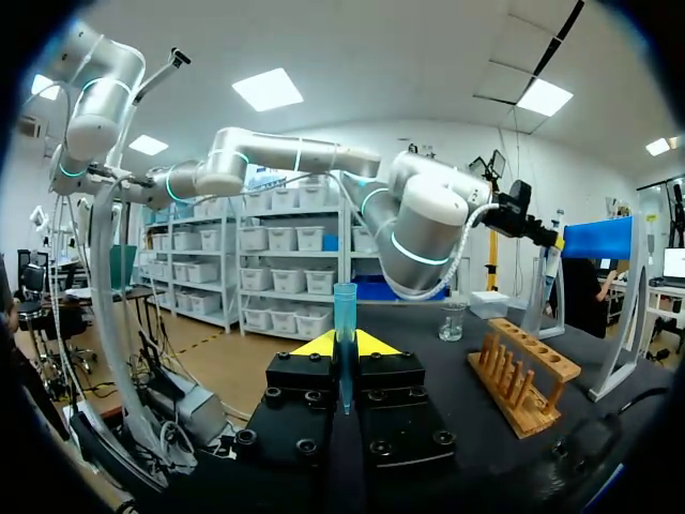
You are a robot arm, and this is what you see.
**Are the camera and the surface at 264,63 separated by more than 2 feet? Answer yes or no.**
Yes

**Say how far the surface at 454,122 is from the surface at 376,97. Report lengths in feet.**
About 3.6 feet

**How far away from the viewer does the surface at 456,296 sit? Report lengths in feet.**
About 6.3 feet

**Say which is more distant from the camera: the surface at 227,354 or the surface at 376,97.**
The surface at 376,97

**Is it the case that the surface at 300,244 is closer to the camera than the surface at 291,176? Answer yes or no.**
Yes

